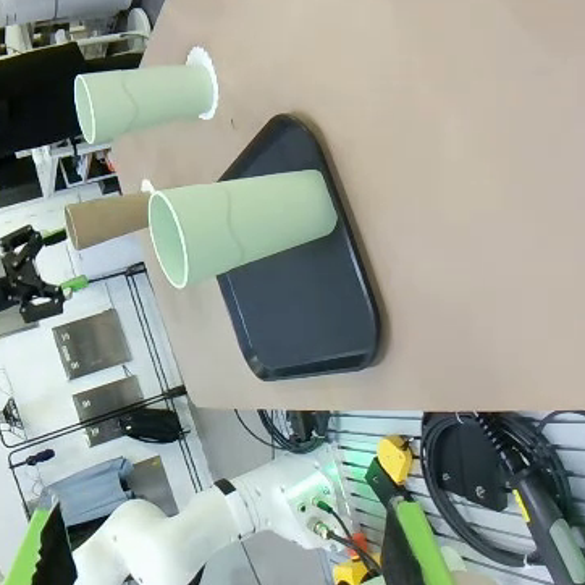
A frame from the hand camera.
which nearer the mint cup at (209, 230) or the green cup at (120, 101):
the mint cup
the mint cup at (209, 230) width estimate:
72 mm
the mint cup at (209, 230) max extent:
169 mm
